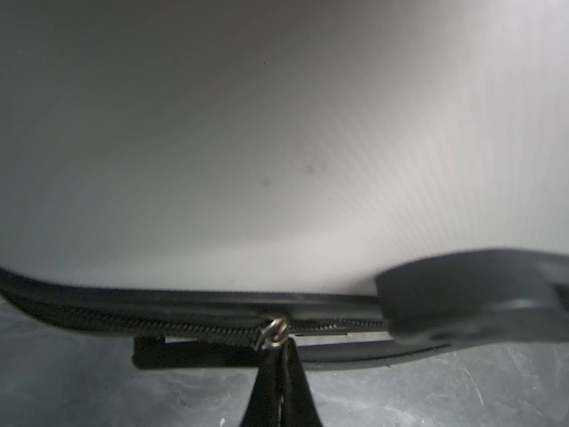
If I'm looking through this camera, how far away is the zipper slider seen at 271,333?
Maybe 8.6 cm.
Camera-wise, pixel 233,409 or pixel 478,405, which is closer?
Closer: pixel 233,409
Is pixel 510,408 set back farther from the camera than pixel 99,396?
Yes
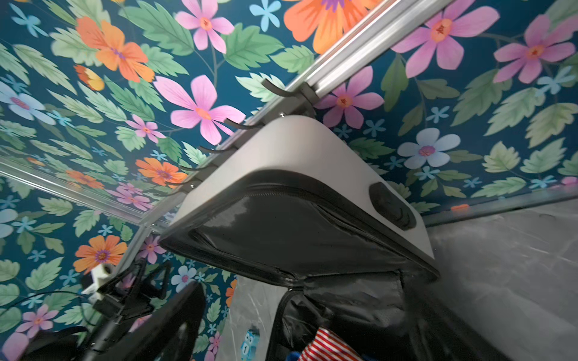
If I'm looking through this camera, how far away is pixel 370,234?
Maybe 19.3 cm.
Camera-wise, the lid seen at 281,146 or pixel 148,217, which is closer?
Closer: the lid seen at 281,146
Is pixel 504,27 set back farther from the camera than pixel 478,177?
No
